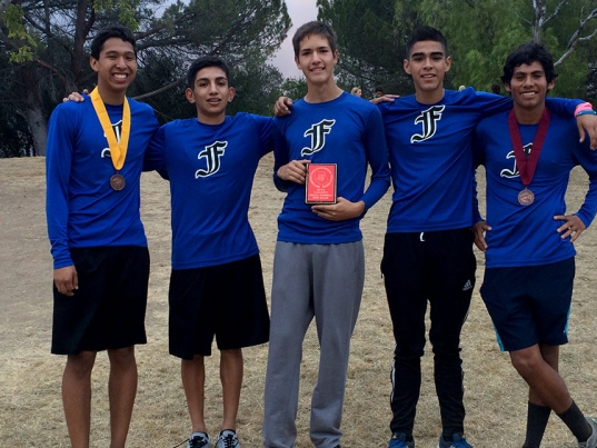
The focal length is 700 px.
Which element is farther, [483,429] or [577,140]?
[483,429]

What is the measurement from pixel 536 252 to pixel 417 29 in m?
1.26

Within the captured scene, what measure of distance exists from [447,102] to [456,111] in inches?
2.5

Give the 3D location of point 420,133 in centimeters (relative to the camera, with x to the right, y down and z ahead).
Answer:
(60, -44, 341)

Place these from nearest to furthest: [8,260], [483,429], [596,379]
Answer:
[483,429] → [596,379] → [8,260]

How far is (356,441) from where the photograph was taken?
387cm

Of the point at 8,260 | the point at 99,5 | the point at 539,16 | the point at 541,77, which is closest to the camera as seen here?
the point at 541,77

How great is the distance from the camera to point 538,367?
322cm

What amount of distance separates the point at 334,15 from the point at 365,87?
330 cm

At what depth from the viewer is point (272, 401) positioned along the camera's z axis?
11.3 feet

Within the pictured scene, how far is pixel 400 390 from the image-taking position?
11.6ft

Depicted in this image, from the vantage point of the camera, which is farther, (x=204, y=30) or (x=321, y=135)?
(x=204, y=30)

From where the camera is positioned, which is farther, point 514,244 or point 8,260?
point 8,260

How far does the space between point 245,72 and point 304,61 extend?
22.5 metres

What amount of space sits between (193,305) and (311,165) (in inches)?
37.1

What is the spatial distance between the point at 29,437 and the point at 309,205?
7.35 feet

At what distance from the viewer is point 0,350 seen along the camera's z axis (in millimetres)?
5760

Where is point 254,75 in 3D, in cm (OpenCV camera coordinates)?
(-162, -543, 2552)

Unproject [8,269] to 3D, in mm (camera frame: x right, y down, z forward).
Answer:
(-3546, 558, 8593)

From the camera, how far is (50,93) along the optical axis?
24154 millimetres

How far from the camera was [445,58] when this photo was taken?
11.3ft

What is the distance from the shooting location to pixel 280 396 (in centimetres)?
344

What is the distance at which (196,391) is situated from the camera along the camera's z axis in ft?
12.1
